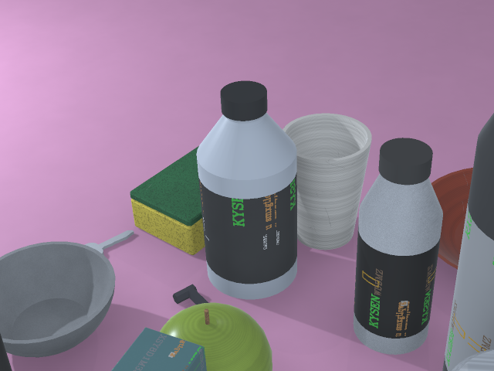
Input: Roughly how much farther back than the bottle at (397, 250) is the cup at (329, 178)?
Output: 91 millimeters
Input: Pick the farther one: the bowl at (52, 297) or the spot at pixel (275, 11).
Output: the spot at pixel (275, 11)
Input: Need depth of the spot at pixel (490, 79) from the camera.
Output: 811 millimeters
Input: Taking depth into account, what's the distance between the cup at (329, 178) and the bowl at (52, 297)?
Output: 216 millimeters
